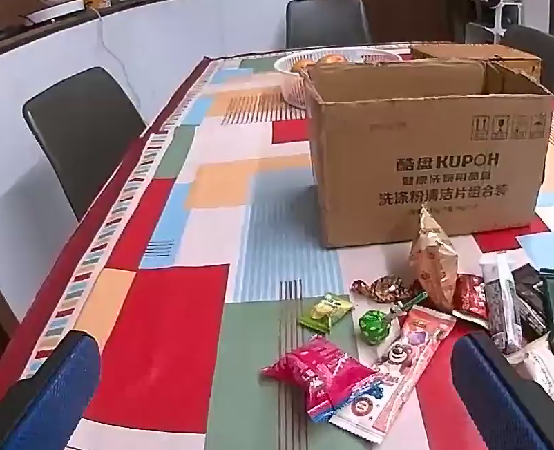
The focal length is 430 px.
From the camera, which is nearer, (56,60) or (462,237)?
(462,237)

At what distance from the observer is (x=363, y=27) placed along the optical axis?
1.78m

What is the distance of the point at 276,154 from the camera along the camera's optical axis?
2.050 feet

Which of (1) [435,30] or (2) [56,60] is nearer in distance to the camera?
(2) [56,60]

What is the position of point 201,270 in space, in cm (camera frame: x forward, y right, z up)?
(41.7, -7.5, -4.6)

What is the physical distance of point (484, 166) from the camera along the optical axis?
364 mm

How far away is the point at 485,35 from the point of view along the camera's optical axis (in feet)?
6.81

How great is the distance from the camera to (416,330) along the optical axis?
1.010 feet

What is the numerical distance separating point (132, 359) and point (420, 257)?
0.25 meters

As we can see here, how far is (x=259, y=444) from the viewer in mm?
256

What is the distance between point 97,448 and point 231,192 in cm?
36.0

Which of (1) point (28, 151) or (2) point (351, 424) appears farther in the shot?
(1) point (28, 151)

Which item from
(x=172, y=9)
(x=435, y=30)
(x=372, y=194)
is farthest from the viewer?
(x=435, y=30)

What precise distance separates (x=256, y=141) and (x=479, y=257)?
15.90 inches

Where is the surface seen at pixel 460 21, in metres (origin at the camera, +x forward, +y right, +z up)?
(2.232, 1.136, 1.247)

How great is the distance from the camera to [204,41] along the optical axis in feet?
6.77

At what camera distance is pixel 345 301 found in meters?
0.35

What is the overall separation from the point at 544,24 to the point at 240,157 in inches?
80.90

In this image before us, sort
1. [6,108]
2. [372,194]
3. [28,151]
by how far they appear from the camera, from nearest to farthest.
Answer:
[372,194] < [6,108] < [28,151]

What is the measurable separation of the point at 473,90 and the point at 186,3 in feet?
6.30

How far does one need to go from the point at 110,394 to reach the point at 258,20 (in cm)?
208.4

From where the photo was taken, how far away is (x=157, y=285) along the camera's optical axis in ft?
1.32

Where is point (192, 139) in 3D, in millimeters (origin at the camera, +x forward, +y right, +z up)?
(709, -145, 145)
